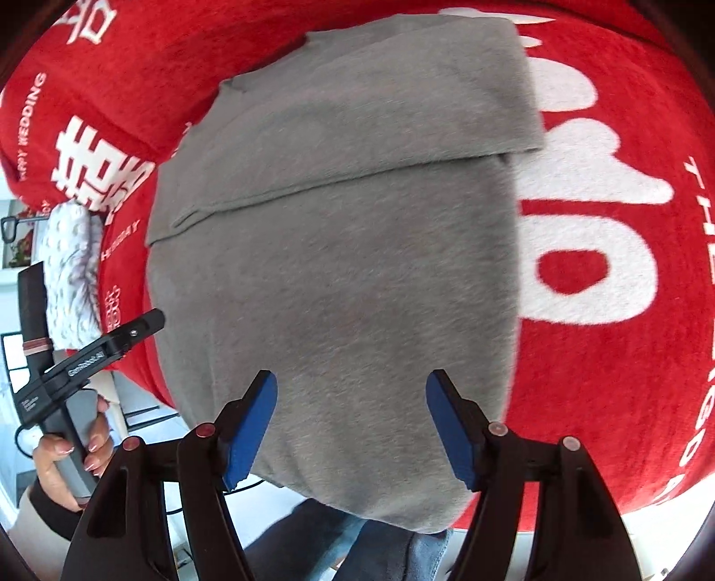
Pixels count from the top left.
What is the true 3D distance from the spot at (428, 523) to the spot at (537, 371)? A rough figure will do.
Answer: 5 inches.
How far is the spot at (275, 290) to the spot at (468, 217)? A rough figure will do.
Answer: 6 inches.
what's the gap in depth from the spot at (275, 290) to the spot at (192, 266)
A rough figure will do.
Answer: 3 inches.
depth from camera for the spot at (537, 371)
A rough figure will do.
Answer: 5 inches.
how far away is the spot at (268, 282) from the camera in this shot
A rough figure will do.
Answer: 8 inches.
